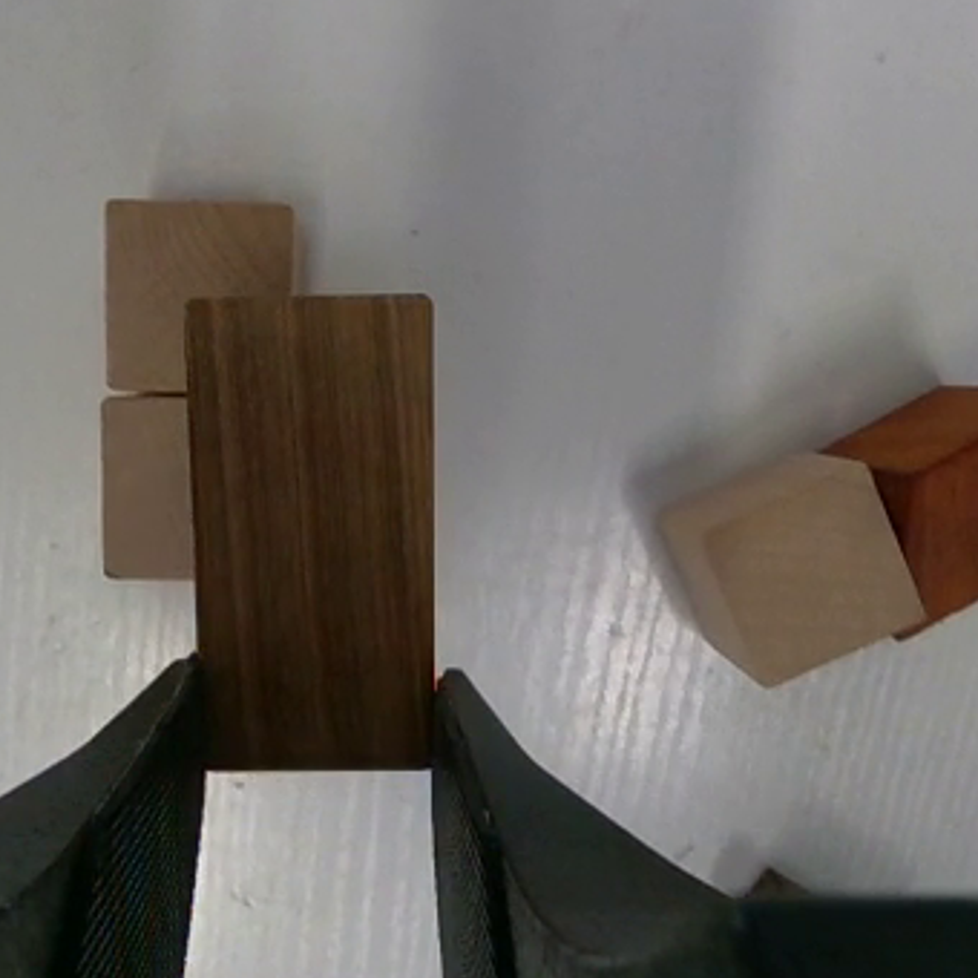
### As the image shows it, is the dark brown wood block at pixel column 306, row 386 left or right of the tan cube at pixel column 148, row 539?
Right

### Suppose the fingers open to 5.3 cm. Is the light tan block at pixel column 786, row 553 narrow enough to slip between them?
Yes

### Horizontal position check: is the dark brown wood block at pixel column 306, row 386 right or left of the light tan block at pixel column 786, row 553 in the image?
Left

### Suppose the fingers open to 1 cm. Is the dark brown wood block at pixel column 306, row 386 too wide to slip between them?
Yes

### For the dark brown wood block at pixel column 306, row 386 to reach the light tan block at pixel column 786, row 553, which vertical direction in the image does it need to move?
Down

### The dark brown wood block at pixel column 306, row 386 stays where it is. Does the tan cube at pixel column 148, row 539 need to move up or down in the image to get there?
Up

